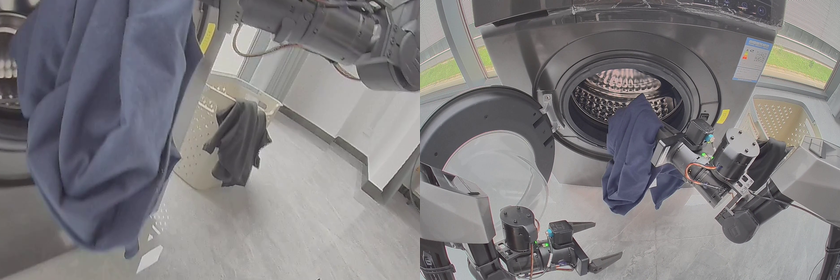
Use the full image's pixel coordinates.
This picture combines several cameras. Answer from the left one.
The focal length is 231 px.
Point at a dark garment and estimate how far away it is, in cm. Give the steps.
Pixel: (236, 142)
Edges: (221, 184), (253, 101)
Span in the image = √((253 - 221)² + (184 - 101)²) = 89 px
Real span ≈ 26.3 cm
Distance from the camera = focal length × real span / span in the image = 231 × 26.3 / 89 = 68.3 cm
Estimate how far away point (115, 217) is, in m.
0.170
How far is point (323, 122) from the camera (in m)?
2.265
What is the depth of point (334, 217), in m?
1.051
